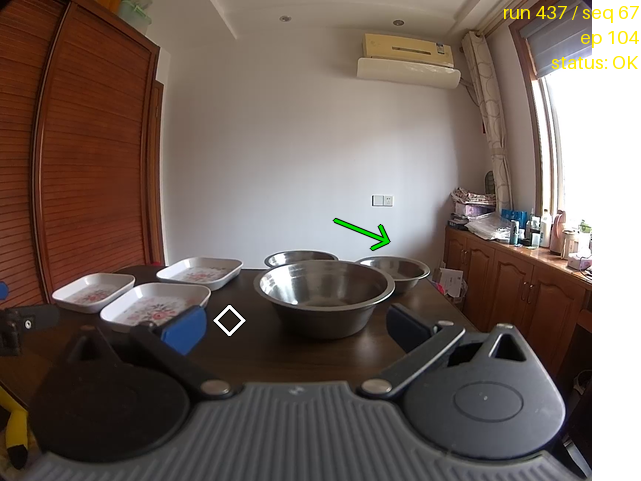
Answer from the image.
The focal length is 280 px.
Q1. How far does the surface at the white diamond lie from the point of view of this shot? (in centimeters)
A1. 33.7

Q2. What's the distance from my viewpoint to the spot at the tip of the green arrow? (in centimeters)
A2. 212.6

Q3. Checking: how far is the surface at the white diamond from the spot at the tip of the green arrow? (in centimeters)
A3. 196.2

